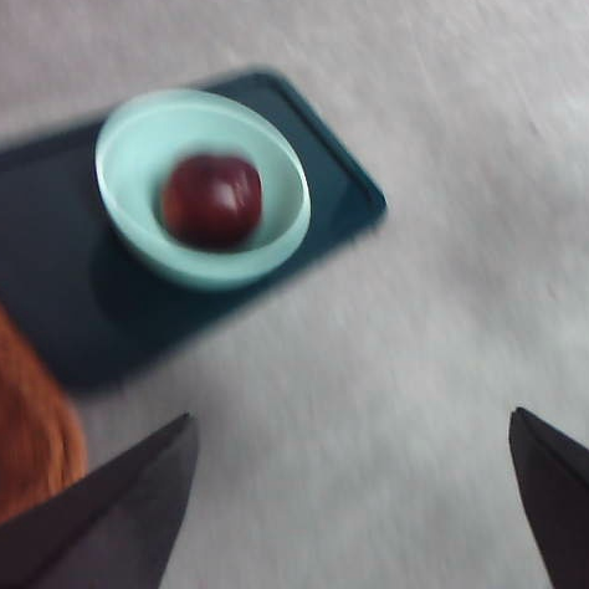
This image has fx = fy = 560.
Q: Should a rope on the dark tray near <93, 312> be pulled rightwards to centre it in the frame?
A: yes
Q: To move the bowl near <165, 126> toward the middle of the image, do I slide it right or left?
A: right
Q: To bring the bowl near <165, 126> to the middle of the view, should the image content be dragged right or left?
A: right
